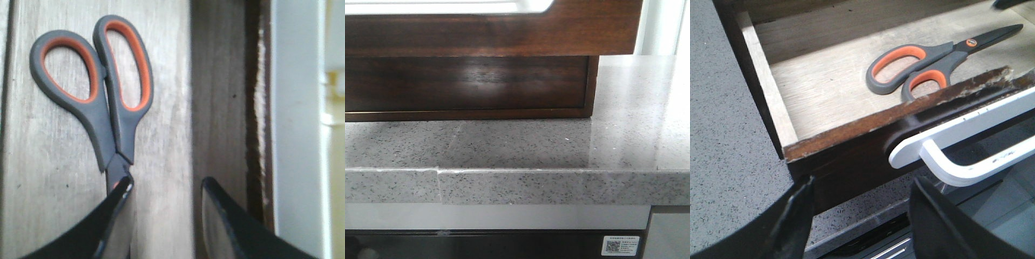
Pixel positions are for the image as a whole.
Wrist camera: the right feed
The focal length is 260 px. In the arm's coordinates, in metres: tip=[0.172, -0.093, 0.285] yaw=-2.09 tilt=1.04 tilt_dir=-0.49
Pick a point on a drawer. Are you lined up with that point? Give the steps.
Drawer: pixel (852, 146)
Spot straight below the gripper: (862, 240)
Gap right in the picture: about -0.004 m
Gap up in the picture: about 0.025 m
Picture right, in the arm's axes = (cos(yaw), sin(yaw)) = (cos(-2.09), sin(-2.09)) = (-0.496, -0.868)
Picture up, in the arm's axes = (-sin(yaw), cos(yaw)) = (0.868, -0.496)
Move = gap right * picture right + gap up * picture up = -0.004 * (-0.496, -0.868) + 0.025 * (0.868, -0.496) = (0.024, -0.009) m
New position = tip + move = (0.172, -0.093) + (0.024, -0.009) = (0.196, -0.102) m
Length of the move = sqrt(0.024^2 + (-0.009)^2) = 0.026 m
Lined up (within 0.02 m)? 0.026 >= 0.02, so no
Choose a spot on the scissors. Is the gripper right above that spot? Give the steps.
Scissors: pixel (933, 62)
Spot straight below the gripper: (862, 240)
Gap right in the picture: about 0.070 m
Gap up in the picture: about 0.166 m
Picture right, in the arm's axes = (cos(yaw), sin(yaw)) = (cos(-2.09), sin(-2.09)) = (-0.496, -0.868)
Picture up, in the arm's axes = (-sin(yaw), cos(yaw)) = (0.868, -0.496)
Move = gap right * picture right + gap up * picture up = 0.070 * (-0.496, -0.868) + 0.166 * (0.868, -0.496) = (0.109, -0.143) m
New position = tip + move = (0.172, -0.093) + (0.109, -0.143) = (0.281, -0.236) m
Length of the move = sqrt(0.109^2 + (-0.143)^2) = 0.180 m
Lined up (within 0.02 m)? 0.180 >= 0.02, so no
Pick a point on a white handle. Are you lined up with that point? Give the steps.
White handle: pixel (959, 146)
Spot straight below the gripper: (862, 240)
Gap right in the picture: about 0.068 m
Gap up in the picture: about 0.056 m
Picture right, in the arm's axes = (cos(yaw), sin(yaw)) = (cos(-2.09), sin(-2.09)) = (-0.496, -0.868)
Picture up, in the arm's axes = (-sin(yaw), cos(yaw)) = (0.868, -0.496)
Move = gap right * picture right + gap up * picture up = 0.068 * (-0.496, -0.868) + 0.056 * (0.868, -0.496) = (0.015, -0.087) m
New position = tip + move = (0.172, -0.093) + (0.015, -0.087) = (0.187, -0.180) m
Length of the move = sqrt(0.015^2 + (-0.087)^2) = 0.088 m
Lined up (within 0.02 m)? 0.088 >= 0.02, so no
